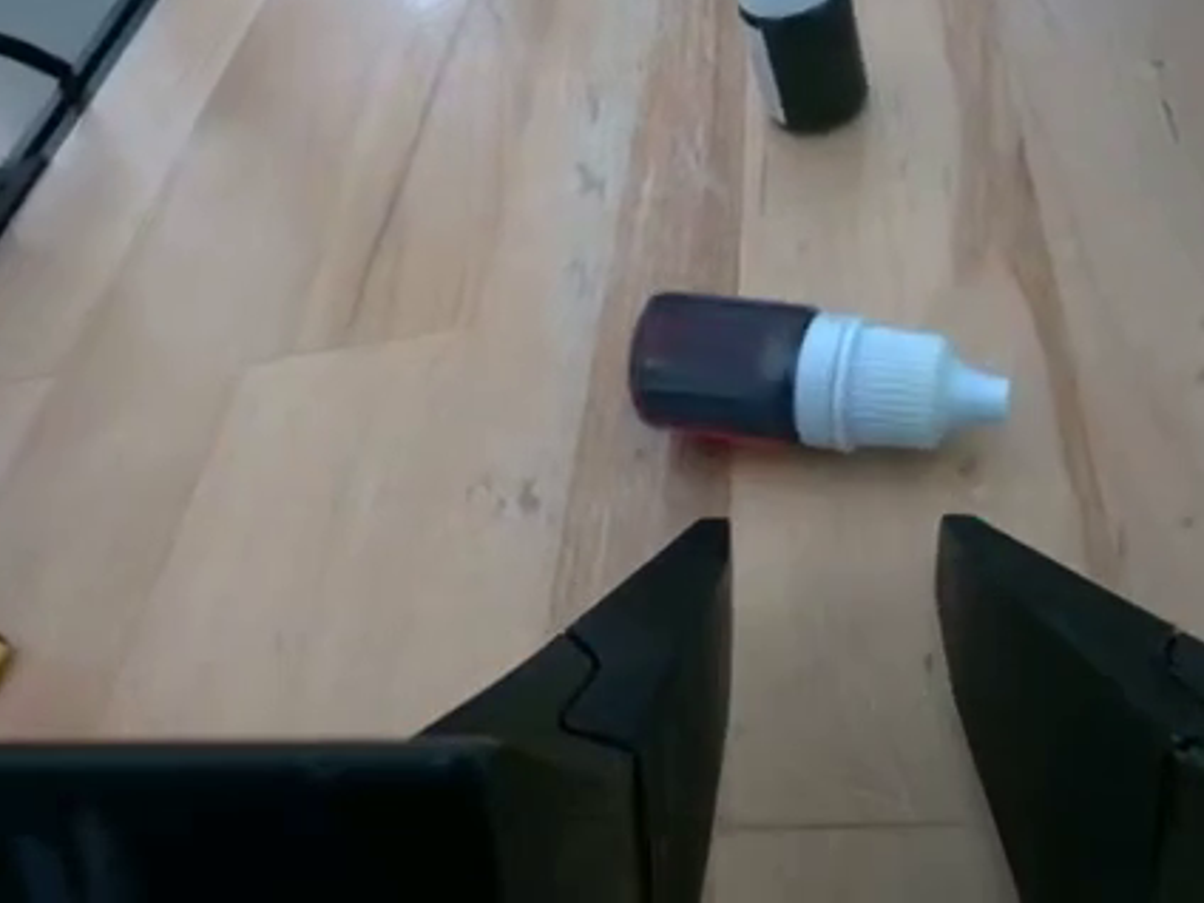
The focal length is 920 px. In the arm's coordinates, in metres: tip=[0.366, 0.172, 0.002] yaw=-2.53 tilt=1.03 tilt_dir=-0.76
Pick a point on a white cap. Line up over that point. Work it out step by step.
White cap: pixel (887, 390)
Spot straight below the gripper: (845, 583)
Error right in the image: about 0.010 m
Error up in the image: about 0.018 m
Image right, in the arm's axes = (cos(yaw), sin(yaw)) = (cos(-2.53), sin(-2.53)) = (-0.819, -0.574)
Image up, in the arm's axes = (-sin(yaw), cos(yaw)) = (0.574, -0.819)
Move = error right * image right + error up * image up = 0.010 * (-0.819, -0.574) + 0.018 * (0.574, -0.819) = (0.002, -0.020) m
Target = tip + move = (0.366, 0.172) + (0.002, -0.020) = (0.368, 0.152) m
Distance to move = sqrt(0.002^2 + (-0.020)^2) = 0.02010 m
Lined up to begin with (within 0.02 m)? 0.02010 >= 0.02, so no
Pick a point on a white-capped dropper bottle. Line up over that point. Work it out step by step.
White-capped dropper bottle: pixel (753, 373)
Spot straight below the gripper: (845, 583)
Error right in the image: about -0.007 m
Error up in the image: about 0.023 m
Image right, in the arm's axes = (cos(yaw), sin(yaw)) = (cos(-2.53), sin(-2.53)) = (-0.819, -0.574)
Image up, in the arm's axes = (-sin(yaw), cos(yaw)) = (0.574, -0.819)
Move = error right * image right + error up * image up = -0.007 * (-0.819, -0.574) + 0.023 * (0.574, -0.819) = (0.019, -0.015) m
Target = tip + move = (0.366, 0.172) + (0.019, -0.015) = (0.385, 0.157) m
Distance to move = sqrt(0.019^2 + (-0.015)^2) = 0.024 m
Lined up to begin with (within 0.02 m)? 0.024 >= 0.02, so no
